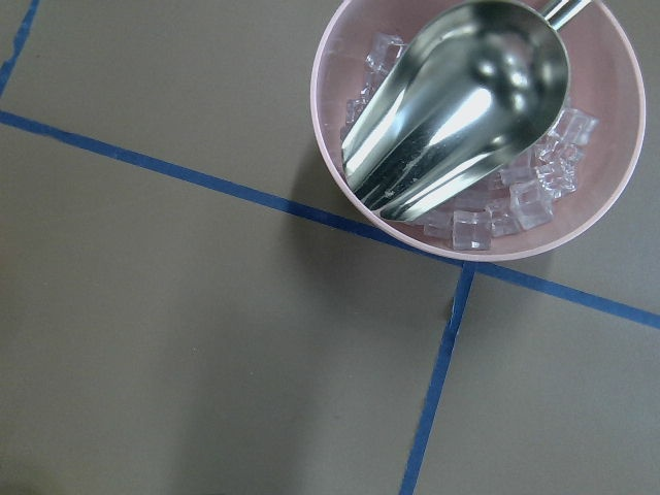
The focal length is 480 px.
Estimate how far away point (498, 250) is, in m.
0.305
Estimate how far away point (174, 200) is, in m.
0.373
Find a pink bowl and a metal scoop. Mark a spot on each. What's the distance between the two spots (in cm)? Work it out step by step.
Pink bowl: at (328, 103), depth ≈ 31.8 cm
Metal scoop: at (464, 93), depth ≈ 30.3 cm
Offset in the image plane ≈ 8.7 cm
Depth offset = 31.8 − 30.3 = 1.5 cm
Distance = √(offset in the image plane² + depth offset²) = √(8.7² + 1.5²) = 8.8 cm
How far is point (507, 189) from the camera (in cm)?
32.3
